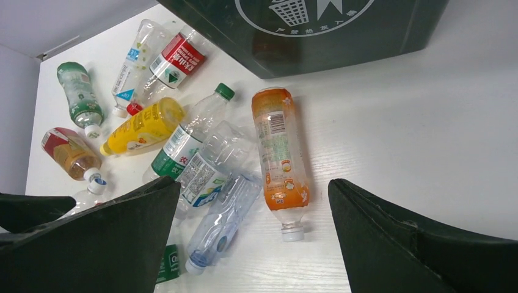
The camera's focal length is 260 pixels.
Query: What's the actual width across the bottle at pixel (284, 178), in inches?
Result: 2 in.
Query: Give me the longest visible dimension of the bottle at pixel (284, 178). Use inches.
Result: 9 in.
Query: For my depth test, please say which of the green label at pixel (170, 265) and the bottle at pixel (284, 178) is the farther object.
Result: The green label.
